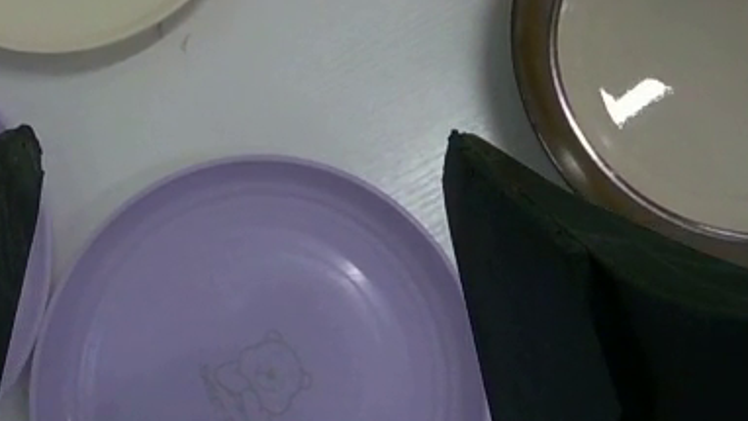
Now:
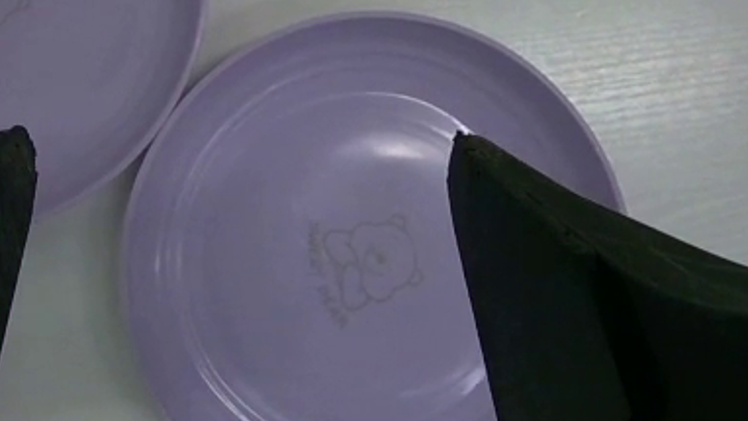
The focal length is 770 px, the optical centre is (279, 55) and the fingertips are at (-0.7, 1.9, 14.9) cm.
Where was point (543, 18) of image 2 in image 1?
[340, 124]
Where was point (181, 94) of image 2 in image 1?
[49, 293]
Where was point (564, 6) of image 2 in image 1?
[354, 108]
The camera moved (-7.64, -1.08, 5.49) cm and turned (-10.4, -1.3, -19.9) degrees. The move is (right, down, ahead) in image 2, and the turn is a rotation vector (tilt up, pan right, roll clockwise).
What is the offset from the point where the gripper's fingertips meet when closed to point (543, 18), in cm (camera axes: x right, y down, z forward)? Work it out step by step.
Same point in image 1: (340, 124)
Lens distortion: small
Without the rotation = (340, 124) rotated by (10.4, 1.3, 19.9) degrees = (354, 6)
Parallax in x = 354 − 543 = -189 px
Pixels from centre = 354 − 279 = 75 px
Depth = (focal length × move right − pixels from centre × move ahead) / parallax = (770 × (-7.64) − 75 × 5.49) / (-189) = (-5882.8 − 411.75) / (-189) = -6294.55 / (-189) = 33.3 cm
Right of the camera = (x − centre x) × depth / focal length = (543 − 279) × 33.3 / 770 = 11.4 cm
Down from the camera = (y − centre y) × depth / focal length = (18 − 55) × 33.3 / 770 = -1.6 cm
Offset = (right, down, depth) − fingertips = (11.4, -1.6, 33.3) − (-0.7, 1.9, 14.9) = (12.1, -3.5, 18.4) cm
Between the fingers? no
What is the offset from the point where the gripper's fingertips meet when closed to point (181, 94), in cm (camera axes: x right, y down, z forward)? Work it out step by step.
Same point in image 1: (49, 293)
Lens distortion: small
Without the rotation = (49, 293) rotated by (10.4, 1.3, 19.9) degrees = (33, 63)
Parallax in x = 33 − 181 = -148 px
Pixels from centre = 33 − 279 = -246 px
Depth = (focal length × move right − pixels from centre × move ahead) / parallax = (770 × (-7.64) − (-246) × 5.49) / (-148) = (-5882.8 − (-1350.54)) / (-148) = -4532.26 / (-148) = 30.6 cm
Right of the camera = (x − centre x) × depth / focal length = (181 − 279) × 30.6 / 770 = -3.9 cm
Down from the camera = (y − centre y) × depth / focal length = (94 − 55) × 30.6 / 770 = 1.5 cm
Offset = (right, down, depth) − fingertips = (-3.9, 1.5, 30.6) − (-0.7, 1.9, 14.9) = (-3.2, -0.4, 15.7) cm
Between the fingers? no
